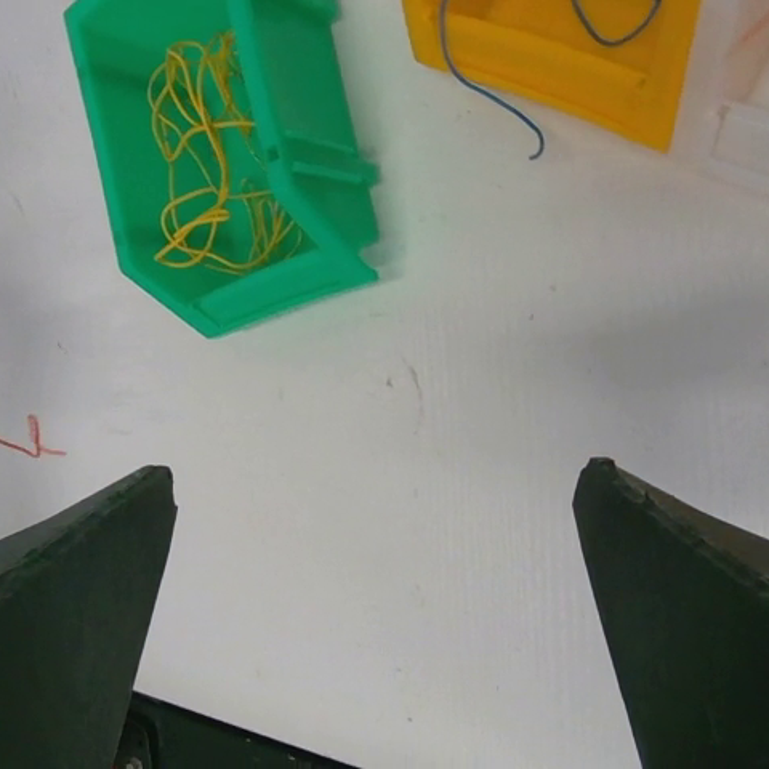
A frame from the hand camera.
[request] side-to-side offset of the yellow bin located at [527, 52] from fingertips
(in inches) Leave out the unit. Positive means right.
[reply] +2.4
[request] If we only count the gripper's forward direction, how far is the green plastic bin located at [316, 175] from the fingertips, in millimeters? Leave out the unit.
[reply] 188
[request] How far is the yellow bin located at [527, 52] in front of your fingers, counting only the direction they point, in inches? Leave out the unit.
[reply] 7.3
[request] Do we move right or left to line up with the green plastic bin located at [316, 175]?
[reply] left
